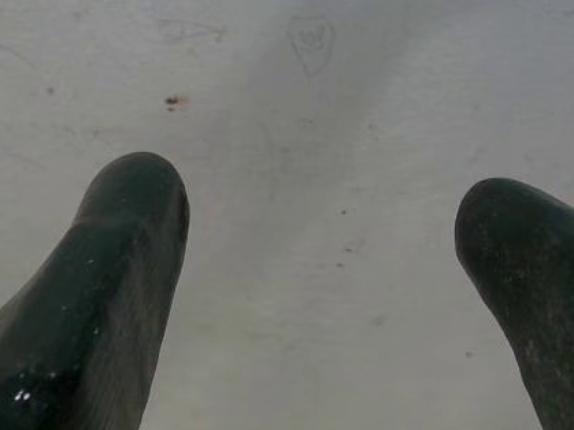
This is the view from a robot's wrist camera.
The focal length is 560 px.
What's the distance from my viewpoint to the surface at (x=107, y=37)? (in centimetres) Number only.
38.4
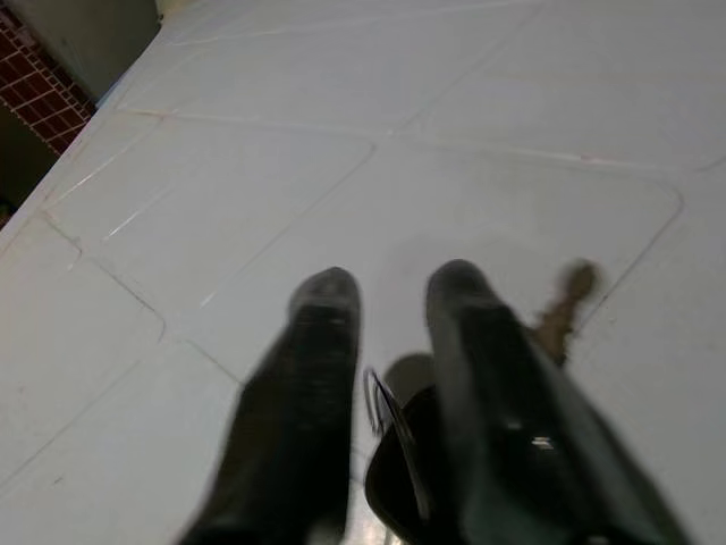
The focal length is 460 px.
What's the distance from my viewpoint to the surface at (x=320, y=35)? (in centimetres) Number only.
34.7
